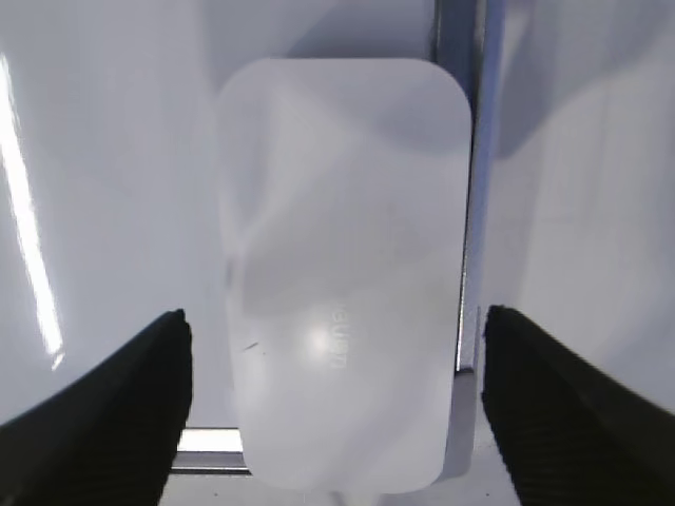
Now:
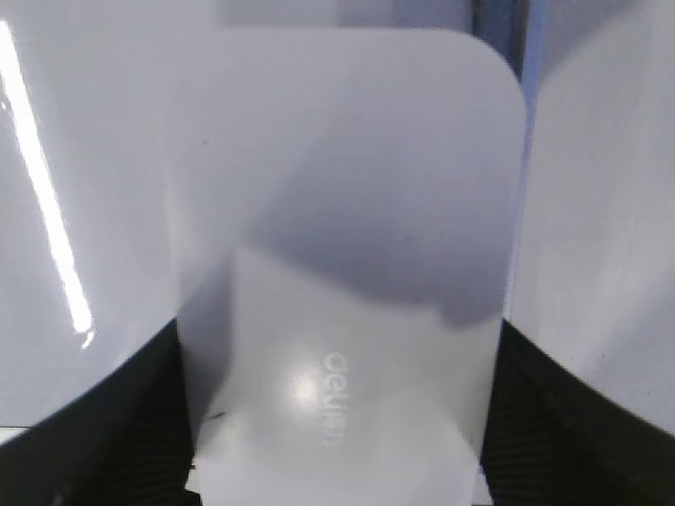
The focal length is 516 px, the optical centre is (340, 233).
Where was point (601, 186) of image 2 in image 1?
[570, 172]
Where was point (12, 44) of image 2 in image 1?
out of view
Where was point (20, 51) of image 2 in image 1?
out of view
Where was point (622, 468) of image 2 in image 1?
on the gripper
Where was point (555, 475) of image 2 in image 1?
on the gripper
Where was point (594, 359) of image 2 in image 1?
hidden
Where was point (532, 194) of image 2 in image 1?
[501, 180]
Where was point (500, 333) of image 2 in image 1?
on the gripper
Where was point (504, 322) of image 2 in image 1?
on the gripper
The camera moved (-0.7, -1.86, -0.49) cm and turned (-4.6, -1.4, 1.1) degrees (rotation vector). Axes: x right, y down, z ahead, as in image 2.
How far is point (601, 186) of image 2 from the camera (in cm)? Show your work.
Same point in image 1: (570, 172)
Lens distortion: small
Without the rotation = (570, 172) rotated by (4.6, 1.4, -1.1) degrees = (587, 124)
Disparity in y = 124 - 186 = -62 px
Pixels from centre = 124 - 233 = -109 px
Depth = (focal length · move down - pixels from centre · move ahead) / disparity = (516 · (-1.86) - (-109) · (-0.49)) / (-62) = (-959.76 - 53.41) / (-62) = -1013.17 / (-62) = 16.3 cm
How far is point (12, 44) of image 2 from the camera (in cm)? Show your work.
Same point in image 1: out of view, so can't triangulate
Depth by eye ≈ 14.8 cm
